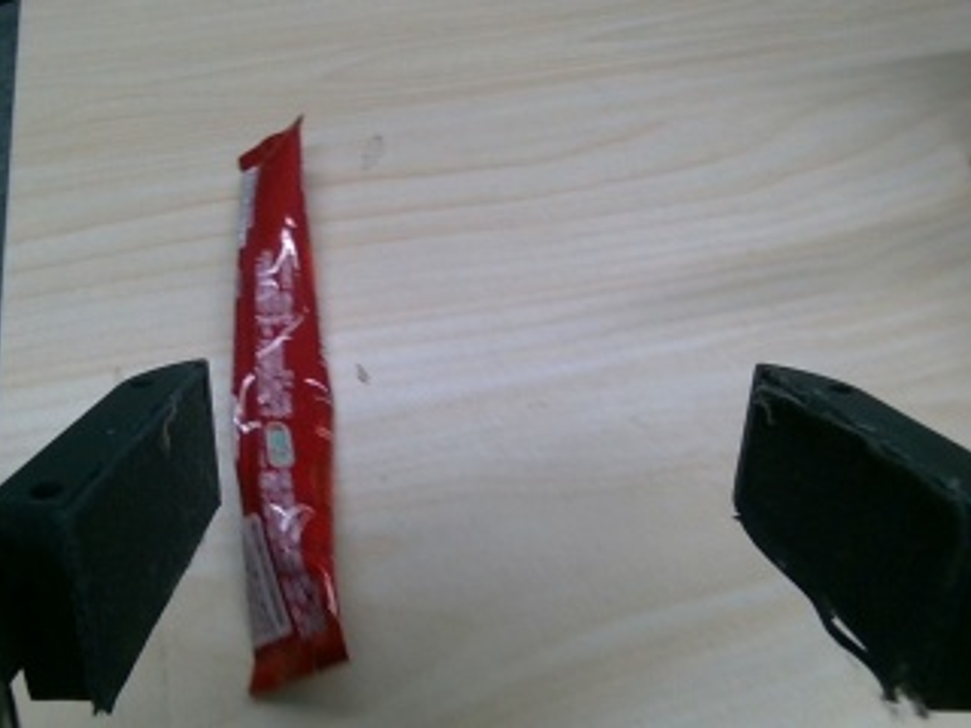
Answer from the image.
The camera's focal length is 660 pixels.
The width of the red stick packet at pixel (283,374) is 1 in.
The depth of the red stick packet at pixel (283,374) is 6 in.
